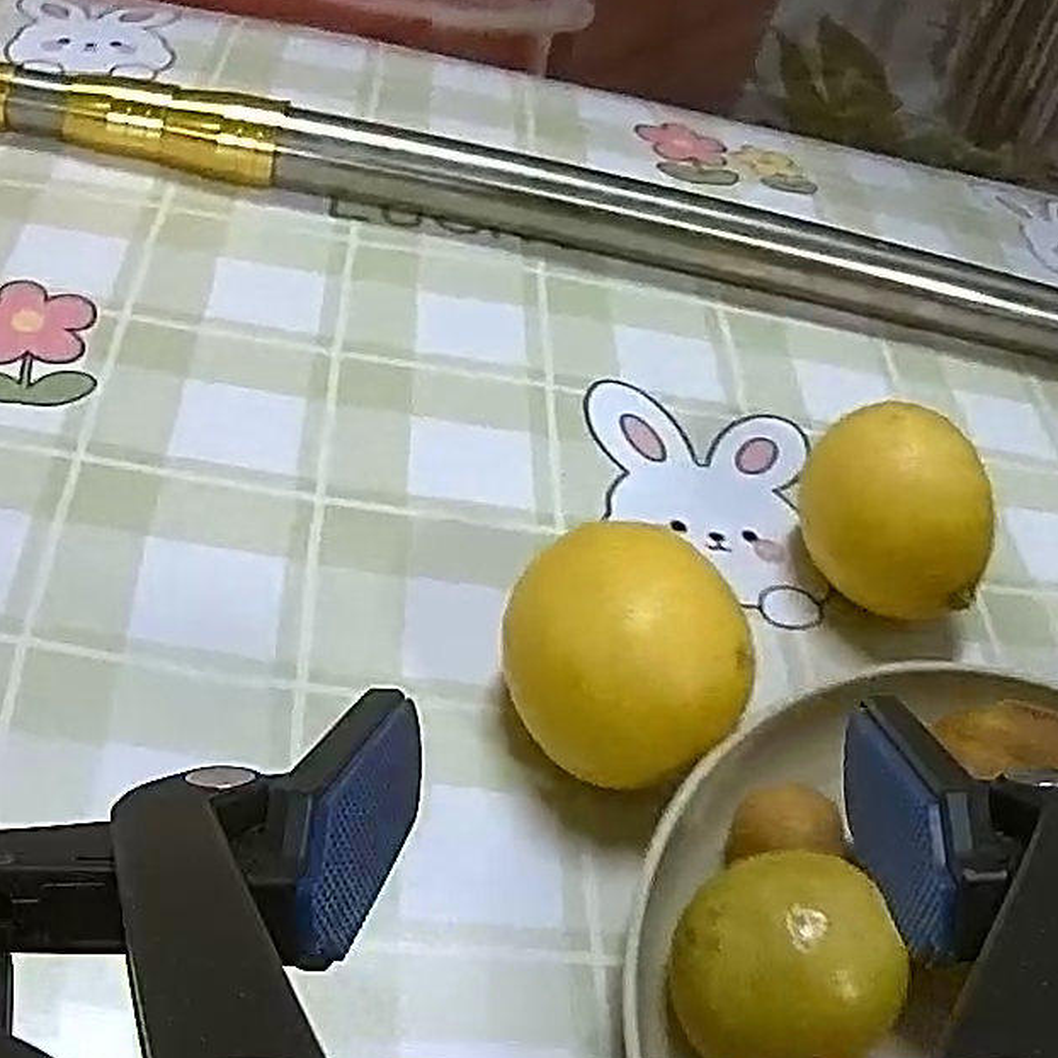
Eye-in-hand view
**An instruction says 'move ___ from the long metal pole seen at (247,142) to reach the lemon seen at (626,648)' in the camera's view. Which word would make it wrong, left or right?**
left

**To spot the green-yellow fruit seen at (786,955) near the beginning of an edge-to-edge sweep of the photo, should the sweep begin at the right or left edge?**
right

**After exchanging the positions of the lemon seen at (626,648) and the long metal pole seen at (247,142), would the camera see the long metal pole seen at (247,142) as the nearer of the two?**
yes

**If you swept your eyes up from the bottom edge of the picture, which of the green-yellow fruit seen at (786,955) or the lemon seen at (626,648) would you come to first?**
the green-yellow fruit

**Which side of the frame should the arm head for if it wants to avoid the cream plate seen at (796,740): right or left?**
left

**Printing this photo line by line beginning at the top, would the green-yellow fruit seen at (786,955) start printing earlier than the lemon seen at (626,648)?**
no

